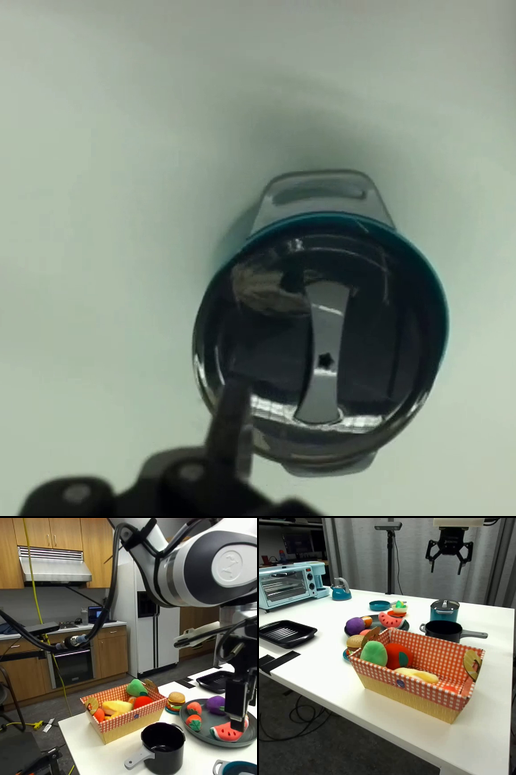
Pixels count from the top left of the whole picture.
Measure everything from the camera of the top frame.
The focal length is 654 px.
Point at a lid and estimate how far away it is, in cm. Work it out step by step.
Position in the image: (269, 339)
Opposite edges: (236, 256), (408, 419)
Span in pixels = sqrt((408 - 236)**2 + (419 - 256)**2) = 237 px
Actual span ~ 11.3 cm
Depth = focal length * actual span / span in pixels = 654 * 11.3 / 237 = 31.2 cm
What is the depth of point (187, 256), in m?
0.37
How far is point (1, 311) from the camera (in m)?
0.37
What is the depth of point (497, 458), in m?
0.44
